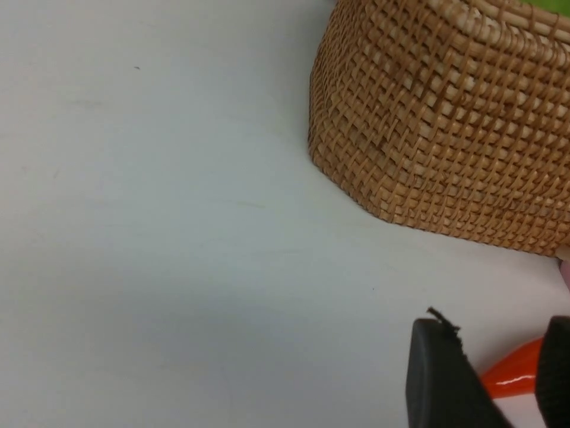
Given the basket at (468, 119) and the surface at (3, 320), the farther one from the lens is the basket at (468, 119).
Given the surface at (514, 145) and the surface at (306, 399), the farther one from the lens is the surface at (514, 145).
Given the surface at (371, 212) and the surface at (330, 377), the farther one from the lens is the surface at (371, 212).
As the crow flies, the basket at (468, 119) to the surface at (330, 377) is 13.8 centimeters.
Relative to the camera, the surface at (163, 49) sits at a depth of 37.0 centimeters.
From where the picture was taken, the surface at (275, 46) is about 42.0 centimeters away.
